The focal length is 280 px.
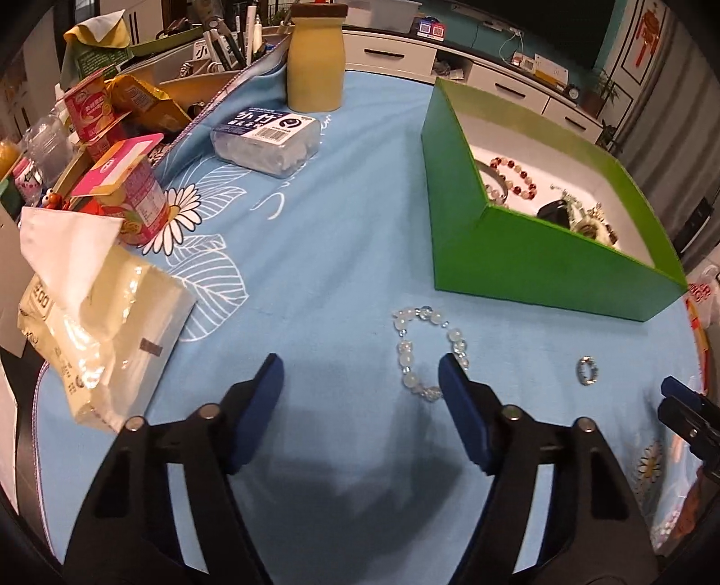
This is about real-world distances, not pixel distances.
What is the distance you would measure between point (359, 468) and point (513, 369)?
0.352 ft

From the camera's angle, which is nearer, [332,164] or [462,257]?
[462,257]

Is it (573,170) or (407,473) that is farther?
(573,170)

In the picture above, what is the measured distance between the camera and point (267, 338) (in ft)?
0.46

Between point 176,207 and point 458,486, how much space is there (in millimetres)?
270

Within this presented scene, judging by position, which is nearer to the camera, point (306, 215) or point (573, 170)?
point (306, 215)

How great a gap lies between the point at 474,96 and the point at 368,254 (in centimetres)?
21.2

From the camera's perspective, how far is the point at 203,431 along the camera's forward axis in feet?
0.20

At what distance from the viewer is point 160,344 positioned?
112mm

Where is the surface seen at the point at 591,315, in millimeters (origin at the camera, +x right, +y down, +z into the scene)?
(199, 26, 174)

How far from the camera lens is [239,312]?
0.477 feet

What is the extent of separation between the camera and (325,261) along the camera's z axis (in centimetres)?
16.9

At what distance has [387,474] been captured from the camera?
112mm

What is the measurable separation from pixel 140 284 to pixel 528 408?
0.22m

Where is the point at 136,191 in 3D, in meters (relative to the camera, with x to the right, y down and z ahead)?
(-0.151, -0.063, 0.133)

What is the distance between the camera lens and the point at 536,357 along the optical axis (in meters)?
0.15

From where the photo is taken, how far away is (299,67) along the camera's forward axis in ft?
0.75

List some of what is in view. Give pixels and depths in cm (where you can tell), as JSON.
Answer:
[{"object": "tissue pack", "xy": [103, 333]}, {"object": "white bead bracelet", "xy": [429, 348]}, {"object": "counter", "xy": [342, 216], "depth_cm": 19.0}]
